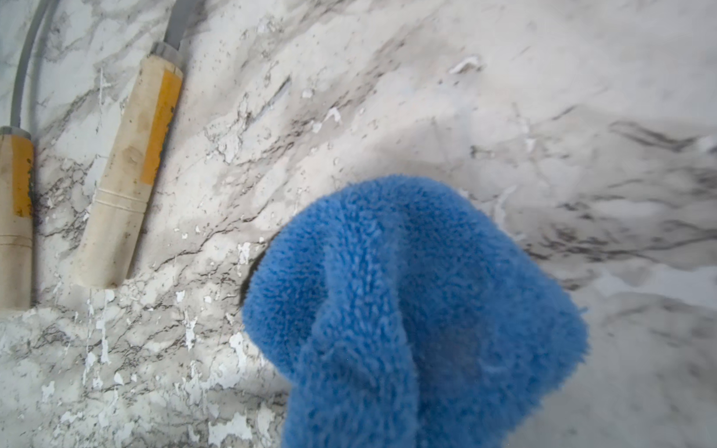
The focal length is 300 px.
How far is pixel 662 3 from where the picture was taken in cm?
10.5

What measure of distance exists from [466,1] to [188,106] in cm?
16.1

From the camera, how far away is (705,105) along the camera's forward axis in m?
0.096

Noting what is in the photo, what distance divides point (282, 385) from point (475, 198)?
0.114 meters

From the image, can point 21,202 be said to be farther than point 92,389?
Yes

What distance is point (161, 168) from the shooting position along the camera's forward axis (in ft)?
0.603

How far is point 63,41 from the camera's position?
250 millimetres

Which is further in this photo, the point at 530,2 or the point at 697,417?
the point at 530,2

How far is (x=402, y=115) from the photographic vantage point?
0.435ft

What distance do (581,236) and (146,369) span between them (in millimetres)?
220

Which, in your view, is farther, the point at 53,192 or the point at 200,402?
the point at 53,192

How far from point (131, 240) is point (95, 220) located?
0.019 m

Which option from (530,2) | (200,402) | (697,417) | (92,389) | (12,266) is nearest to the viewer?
(697,417)

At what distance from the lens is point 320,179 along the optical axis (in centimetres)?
14.2

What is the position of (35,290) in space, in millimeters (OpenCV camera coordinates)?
(-238, 46, 213)

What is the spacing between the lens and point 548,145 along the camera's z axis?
4.35 inches

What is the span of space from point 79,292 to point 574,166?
0.941 feet

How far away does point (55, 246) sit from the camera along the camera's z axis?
8.36 inches

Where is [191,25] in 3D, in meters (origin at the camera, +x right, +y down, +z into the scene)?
(-0.107, -0.118, 0.193)

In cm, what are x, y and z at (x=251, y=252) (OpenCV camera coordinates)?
(-5.5, 1.4, 15.0)

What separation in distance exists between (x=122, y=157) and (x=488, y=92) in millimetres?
188

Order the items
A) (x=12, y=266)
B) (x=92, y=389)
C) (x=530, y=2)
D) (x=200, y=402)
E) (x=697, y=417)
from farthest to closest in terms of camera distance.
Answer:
(x=12, y=266) → (x=92, y=389) → (x=200, y=402) → (x=530, y=2) → (x=697, y=417)

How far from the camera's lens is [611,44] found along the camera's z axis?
0.109m
